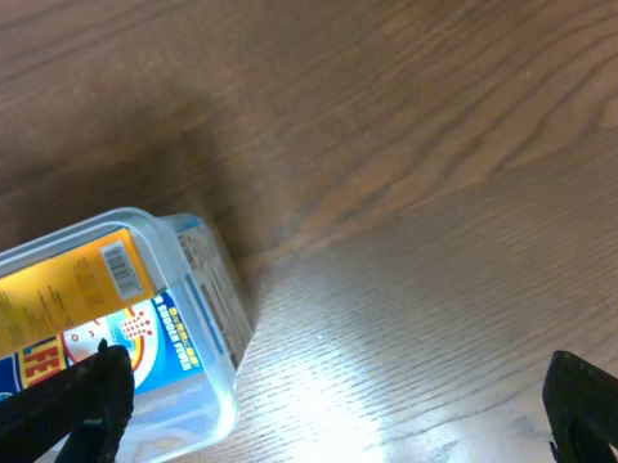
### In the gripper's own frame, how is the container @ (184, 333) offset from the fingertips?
0.092 m to the left; 0.089 m down; 0.128 m forward.

